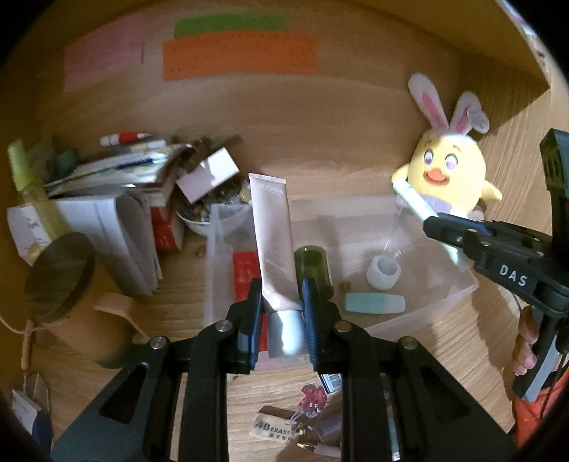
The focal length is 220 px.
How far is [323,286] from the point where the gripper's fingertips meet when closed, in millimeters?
80

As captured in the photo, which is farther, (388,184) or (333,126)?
(388,184)

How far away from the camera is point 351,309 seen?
0.213 m

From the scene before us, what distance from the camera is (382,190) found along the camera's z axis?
1.359 ft

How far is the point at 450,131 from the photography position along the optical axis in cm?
26.5

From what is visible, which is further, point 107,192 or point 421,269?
point 421,269

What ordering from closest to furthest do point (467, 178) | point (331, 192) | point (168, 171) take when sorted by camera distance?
point (168, 171) < point (467, 178) < point (331, 192)

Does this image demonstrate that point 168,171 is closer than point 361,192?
Yes

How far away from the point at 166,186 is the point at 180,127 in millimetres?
103

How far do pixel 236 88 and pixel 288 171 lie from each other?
157 millimetres

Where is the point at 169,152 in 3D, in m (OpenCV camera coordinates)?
(-0.117, -0.078, 0.191)

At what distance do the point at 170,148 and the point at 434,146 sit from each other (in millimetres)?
382

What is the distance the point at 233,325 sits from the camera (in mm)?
79

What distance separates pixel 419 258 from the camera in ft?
0.835

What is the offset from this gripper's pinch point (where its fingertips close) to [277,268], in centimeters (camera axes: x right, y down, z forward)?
(-0.3, -1.3, -1.0)

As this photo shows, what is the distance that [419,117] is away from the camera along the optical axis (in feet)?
1.040

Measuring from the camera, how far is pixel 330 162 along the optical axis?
13.84 inches

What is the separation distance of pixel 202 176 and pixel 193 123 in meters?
0.092

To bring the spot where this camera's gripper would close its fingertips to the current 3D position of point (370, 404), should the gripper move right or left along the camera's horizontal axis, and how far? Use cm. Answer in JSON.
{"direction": "right", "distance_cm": 2.3}

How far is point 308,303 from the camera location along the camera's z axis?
97 mm

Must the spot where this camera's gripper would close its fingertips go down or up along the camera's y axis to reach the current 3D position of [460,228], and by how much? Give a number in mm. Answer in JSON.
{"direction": "up", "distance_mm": 36}

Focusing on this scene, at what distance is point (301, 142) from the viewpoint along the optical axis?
0.319 meters

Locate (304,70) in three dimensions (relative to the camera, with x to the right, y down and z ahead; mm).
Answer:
(28, -222, 244)

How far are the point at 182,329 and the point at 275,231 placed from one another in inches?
6.20

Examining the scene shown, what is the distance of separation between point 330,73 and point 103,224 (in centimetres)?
33.6

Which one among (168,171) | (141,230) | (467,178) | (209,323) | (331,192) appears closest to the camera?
(209,323)

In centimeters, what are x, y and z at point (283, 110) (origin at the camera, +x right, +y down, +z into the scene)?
(-0.1, -17.0, 28.0)
